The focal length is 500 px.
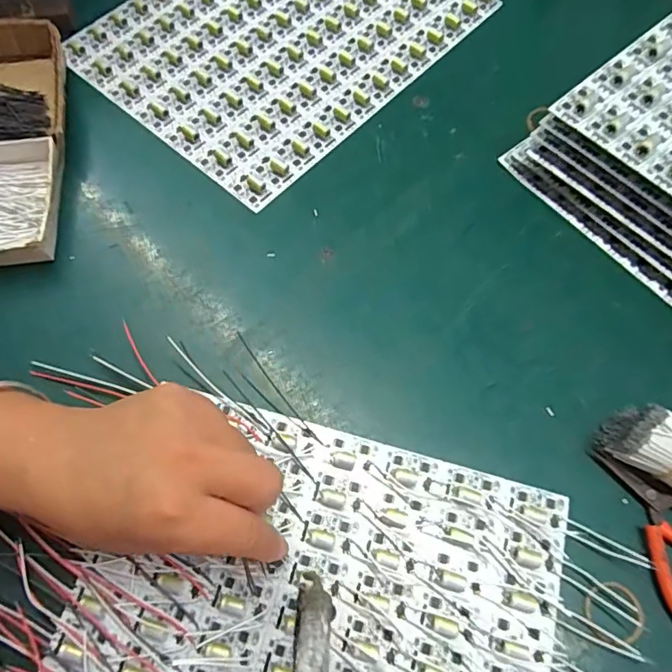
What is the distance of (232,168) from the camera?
1.209 ft

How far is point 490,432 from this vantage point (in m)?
0.30

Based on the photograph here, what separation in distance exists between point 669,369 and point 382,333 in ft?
0.57

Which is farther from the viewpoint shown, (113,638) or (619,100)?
(619,100)

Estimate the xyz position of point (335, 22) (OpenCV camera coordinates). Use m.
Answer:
(-0.004, -0.249, 0.434)

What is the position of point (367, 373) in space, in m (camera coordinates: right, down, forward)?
(0.018, 0.025, 0.308)

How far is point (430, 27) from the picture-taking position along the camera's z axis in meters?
0.43

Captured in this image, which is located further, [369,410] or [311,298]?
[311,298]

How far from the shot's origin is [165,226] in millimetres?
348

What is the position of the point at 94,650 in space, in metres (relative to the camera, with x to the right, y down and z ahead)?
(-0.123, 0.160, 0.228)

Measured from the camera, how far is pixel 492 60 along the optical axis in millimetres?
425

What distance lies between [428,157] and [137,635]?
0.36 metres

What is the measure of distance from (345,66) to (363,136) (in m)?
0.07

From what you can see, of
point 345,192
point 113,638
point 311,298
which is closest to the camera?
point 113,638

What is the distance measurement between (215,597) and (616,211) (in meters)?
0.34

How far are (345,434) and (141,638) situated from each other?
0.500 feet

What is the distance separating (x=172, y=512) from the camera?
189 millimetres

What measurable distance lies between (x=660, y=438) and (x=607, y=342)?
76 mm

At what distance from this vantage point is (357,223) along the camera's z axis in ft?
1.16

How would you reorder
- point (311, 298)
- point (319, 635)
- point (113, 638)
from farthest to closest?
point (311, 298), point (113, 638), point (319, 635)

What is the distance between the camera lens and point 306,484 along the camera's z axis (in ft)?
0.90

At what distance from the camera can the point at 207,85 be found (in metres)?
0.40

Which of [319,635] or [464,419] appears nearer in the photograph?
[319,635]
